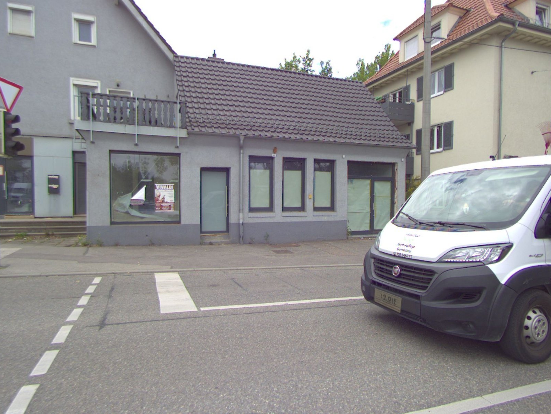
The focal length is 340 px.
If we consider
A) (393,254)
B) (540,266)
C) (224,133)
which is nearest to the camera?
(540,266)

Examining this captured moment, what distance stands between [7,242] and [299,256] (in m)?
8.13

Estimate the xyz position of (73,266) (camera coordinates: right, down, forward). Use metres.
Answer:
(-4.15, 1.17, 6.73)

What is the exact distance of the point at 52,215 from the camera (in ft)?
39.5

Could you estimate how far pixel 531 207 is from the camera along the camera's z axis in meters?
3.62

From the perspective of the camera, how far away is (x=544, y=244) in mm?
3612

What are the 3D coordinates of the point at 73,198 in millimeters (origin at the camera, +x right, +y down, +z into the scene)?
(-8221, -318, 13370)

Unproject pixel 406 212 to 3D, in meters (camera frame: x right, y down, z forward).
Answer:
(1.83, 0.07, 4.86)

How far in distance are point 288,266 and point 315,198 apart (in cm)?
527

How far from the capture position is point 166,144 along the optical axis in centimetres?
1049

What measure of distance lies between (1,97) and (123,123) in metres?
3.11

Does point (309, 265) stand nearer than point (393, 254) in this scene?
No

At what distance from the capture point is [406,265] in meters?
4.00

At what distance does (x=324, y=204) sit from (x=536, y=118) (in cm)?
1230

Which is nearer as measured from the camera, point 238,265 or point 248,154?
point 238,265

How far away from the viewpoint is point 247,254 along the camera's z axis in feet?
29.9

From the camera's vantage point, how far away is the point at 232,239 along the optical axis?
37.2ft

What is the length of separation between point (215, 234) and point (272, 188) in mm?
2533

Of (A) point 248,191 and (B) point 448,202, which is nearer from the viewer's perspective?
(B) point 448,202

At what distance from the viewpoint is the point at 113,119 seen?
9677mm

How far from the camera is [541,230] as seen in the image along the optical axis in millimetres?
3510

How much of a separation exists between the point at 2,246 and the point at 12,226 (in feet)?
11.4

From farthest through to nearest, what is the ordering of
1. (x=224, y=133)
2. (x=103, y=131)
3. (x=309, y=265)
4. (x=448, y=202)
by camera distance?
(x=224, y=133), (x=103, y=131), (x=309, y=265), (x=448, y=202)
